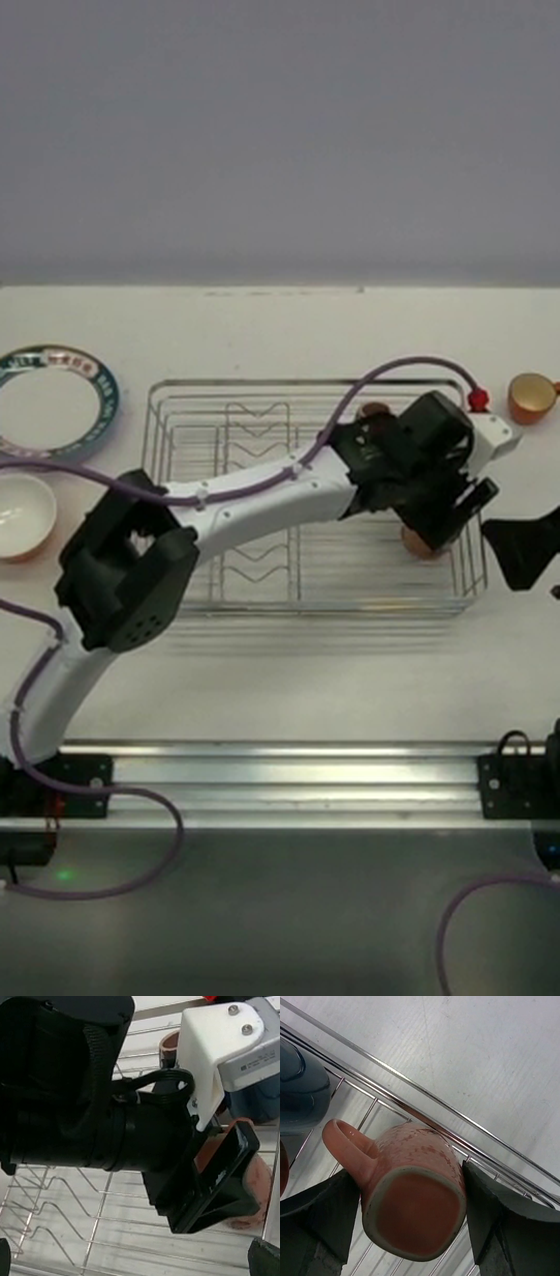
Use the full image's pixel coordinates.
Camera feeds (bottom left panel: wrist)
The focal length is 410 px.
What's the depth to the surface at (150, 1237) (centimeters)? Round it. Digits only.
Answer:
45
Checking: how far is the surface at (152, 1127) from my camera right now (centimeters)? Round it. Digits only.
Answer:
26
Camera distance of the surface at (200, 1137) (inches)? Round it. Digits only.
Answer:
10
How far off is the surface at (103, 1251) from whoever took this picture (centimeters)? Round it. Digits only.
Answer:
47
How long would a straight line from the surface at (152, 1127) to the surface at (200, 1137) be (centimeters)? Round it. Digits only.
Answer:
3
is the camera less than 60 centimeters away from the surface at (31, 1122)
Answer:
yes
